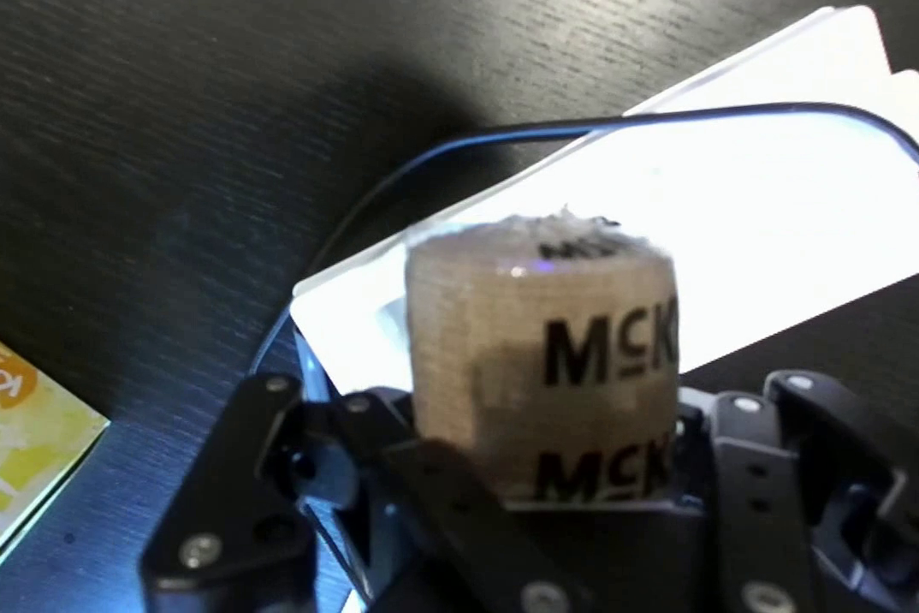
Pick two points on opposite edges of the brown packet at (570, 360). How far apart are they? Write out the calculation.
Real size ≈ 5.0 cm
Edge pixels: (411, 366), (678, 356)
Size in pixels = √((678 - 411)² + (366 - 356)²) = 267 px
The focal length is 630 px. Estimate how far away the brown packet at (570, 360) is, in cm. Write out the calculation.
Distance = focal length · real size / size in pixels = 630 · 5.0 / 267 = 11.8 cm
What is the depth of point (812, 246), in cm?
22.1
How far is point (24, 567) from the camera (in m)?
0.30
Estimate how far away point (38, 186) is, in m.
0.24
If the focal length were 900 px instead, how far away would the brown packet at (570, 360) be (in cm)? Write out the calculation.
Distance = focal length · real size / size in pixels = 900 · 5.0 / 267 = 16.9 cm
